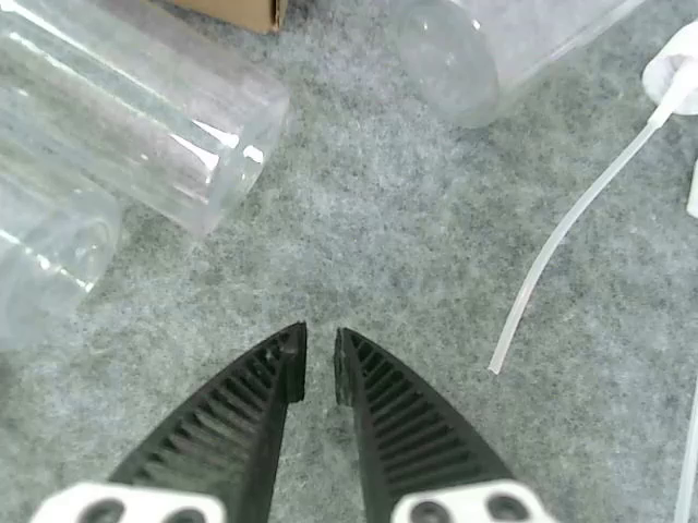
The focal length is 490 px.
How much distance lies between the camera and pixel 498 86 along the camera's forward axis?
157 mm

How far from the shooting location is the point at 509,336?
14.9 cm

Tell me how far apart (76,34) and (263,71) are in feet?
0.175

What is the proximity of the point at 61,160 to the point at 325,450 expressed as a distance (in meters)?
0.111

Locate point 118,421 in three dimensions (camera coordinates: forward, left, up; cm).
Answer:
(13.3, 6.4, -4.3)

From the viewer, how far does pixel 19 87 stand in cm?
13.8

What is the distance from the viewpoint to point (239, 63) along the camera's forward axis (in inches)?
5.81

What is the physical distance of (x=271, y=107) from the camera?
5.80 inches

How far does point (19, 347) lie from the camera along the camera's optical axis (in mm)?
131

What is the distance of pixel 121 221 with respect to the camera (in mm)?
138

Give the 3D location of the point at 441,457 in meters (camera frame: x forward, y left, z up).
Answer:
(0.087, -0.015, -0.034)

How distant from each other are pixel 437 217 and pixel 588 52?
7.7 centimetres

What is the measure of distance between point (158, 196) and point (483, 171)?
0.319 feet

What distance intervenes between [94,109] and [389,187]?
0.087 metres

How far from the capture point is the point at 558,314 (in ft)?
0.497

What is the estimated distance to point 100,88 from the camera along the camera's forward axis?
0.460ft

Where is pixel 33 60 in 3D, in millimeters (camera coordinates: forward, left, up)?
(139, 92, 58)
